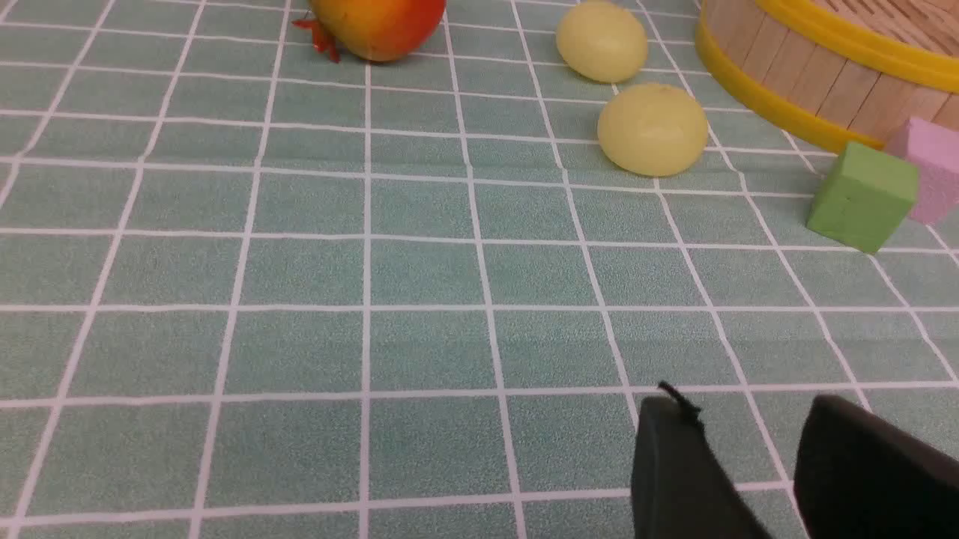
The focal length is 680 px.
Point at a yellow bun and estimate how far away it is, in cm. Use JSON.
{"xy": [654, 126], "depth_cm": 33.2}
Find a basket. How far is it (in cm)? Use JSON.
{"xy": [840, 66], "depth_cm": 37.5}
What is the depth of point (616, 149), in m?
0.343
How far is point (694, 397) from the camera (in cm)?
26.0
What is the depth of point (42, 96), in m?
0.324
